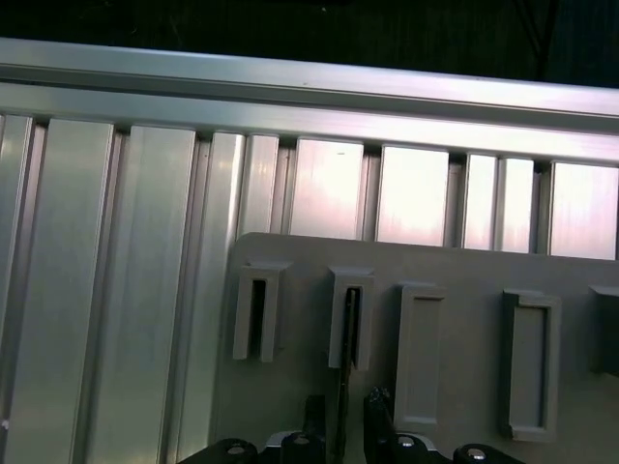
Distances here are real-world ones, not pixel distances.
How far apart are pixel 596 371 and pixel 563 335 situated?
0.80 inches

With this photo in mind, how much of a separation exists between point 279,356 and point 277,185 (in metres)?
0.076

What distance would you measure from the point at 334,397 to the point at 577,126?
16.8 cm

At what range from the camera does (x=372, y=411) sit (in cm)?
13.9

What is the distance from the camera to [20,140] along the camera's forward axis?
175mm

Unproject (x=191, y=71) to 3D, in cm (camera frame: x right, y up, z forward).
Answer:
(-5.4, 7.7, 17.6)

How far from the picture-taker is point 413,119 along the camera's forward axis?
0.582ft

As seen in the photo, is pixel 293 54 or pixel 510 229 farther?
pixel 293 54

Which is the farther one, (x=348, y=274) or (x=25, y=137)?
(x=25, y=137)

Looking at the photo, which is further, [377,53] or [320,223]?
[377,53]

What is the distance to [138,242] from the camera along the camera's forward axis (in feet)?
0.571

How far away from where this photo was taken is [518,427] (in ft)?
0.510

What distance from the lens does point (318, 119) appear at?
0.581ft

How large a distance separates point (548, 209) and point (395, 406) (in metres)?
0.114

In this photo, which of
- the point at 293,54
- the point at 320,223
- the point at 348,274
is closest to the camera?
the point at 348,274

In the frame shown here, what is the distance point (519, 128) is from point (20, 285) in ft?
0.792

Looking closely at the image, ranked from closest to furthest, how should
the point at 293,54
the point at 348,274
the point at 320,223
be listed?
the point at 348,274 → the point at 320,223 → the point at 293,54

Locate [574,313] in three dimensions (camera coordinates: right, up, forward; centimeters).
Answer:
(11.8, -3.4, 16.8)

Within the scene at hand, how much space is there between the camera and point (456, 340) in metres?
0.166

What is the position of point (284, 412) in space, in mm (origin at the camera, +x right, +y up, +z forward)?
(-10, -76, 167)

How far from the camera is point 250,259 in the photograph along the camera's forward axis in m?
0.169

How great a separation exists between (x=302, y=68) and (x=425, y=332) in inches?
5.12

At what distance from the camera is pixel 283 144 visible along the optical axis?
17.9cm
